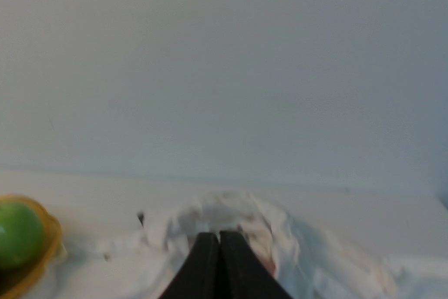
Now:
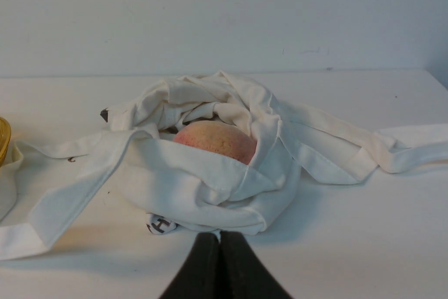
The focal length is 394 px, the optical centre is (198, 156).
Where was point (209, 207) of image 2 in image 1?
out of view
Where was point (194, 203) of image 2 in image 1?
out of view
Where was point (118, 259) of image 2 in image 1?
out of view
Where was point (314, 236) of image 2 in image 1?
out of view
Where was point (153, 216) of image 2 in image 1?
out of view
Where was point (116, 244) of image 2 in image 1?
out of view
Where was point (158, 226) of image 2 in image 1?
out of view
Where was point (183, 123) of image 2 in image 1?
hidden
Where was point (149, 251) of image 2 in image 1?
out of view
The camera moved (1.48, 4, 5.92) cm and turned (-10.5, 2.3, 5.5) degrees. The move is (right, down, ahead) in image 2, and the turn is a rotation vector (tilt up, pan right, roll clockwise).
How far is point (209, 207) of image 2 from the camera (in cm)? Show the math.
Match in image 1: out of view, so can't triangulate
Depth ~ 30.9 cm
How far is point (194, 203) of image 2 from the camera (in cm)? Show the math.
Match in image 1: out of view, so can't triangulate
Depth ~ 30.4 cm
